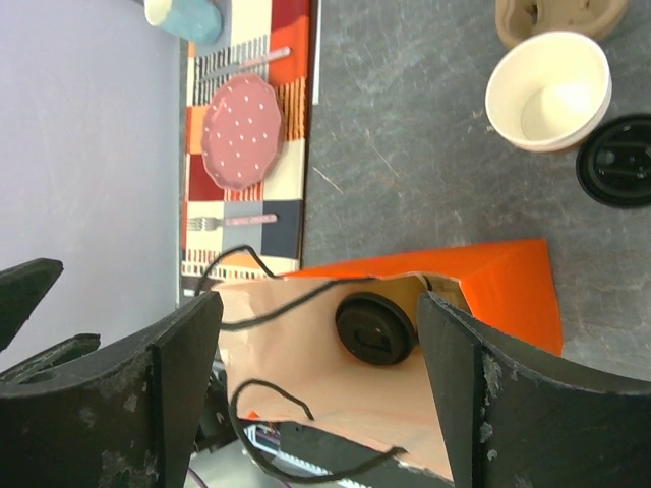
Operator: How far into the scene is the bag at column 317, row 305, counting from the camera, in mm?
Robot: I'd estimate 403 millimeters.
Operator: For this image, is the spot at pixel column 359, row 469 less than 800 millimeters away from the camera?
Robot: Yes.
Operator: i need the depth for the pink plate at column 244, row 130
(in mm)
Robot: 675 millimeters.
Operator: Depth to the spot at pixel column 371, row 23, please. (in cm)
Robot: 54.1 centimeters or so.
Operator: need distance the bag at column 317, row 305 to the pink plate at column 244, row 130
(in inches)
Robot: It comes to 15.5 inches.
